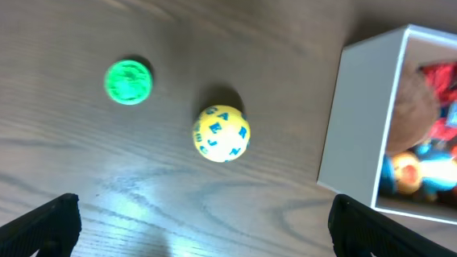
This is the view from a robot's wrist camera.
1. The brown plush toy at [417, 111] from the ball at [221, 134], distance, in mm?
212 mm
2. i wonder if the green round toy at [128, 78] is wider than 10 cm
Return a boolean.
false
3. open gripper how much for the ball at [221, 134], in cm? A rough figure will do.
6 cm
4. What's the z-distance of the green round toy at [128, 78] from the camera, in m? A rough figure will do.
0.31 m
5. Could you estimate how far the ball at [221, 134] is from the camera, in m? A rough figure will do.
0.28 m
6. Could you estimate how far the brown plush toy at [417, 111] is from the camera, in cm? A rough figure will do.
28 cm
